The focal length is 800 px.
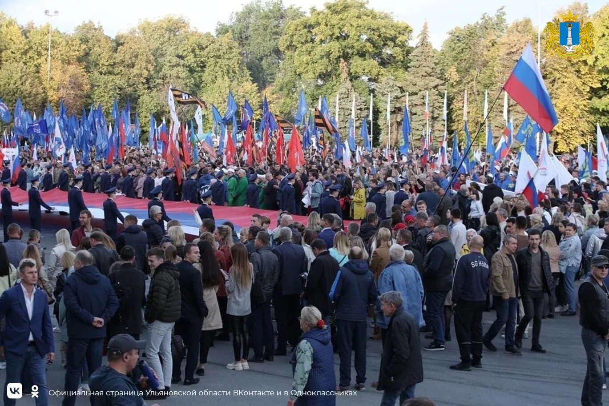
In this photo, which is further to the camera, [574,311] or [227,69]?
[227,69]

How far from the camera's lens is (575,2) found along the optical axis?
184ft

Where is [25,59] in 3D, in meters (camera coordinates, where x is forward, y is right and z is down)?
(70.44, -24.57, -12.60)

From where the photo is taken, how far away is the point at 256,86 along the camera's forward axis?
2926 inches

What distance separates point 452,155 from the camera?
98.3 ft

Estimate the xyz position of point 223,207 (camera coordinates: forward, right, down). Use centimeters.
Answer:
(2288, -230, 13)

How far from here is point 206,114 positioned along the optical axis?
72625 millimetres

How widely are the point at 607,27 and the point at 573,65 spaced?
11.2 feet

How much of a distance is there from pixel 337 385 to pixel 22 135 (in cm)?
3803

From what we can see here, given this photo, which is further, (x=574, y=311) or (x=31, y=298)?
(x=574, y=311)

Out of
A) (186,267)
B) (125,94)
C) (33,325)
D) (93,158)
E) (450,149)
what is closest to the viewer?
(33,325)

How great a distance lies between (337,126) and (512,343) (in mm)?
43431

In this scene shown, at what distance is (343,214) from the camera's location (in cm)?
2181

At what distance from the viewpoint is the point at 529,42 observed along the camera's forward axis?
646 inches

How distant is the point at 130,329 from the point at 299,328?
9.56ft

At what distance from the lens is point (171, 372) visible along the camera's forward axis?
29.9ft

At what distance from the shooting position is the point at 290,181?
2259 centimetres

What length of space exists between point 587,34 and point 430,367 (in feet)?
150

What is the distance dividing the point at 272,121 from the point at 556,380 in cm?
2388

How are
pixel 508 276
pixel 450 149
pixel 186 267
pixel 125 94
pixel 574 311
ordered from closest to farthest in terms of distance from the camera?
pixel 186 267 < pixel 508 276 < pixel 574 311 < pixel 450 149 < pixel 125 94

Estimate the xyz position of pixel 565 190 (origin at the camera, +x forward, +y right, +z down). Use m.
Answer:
(18.64, 6.07, -0.28)

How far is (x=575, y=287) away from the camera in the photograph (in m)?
15.1
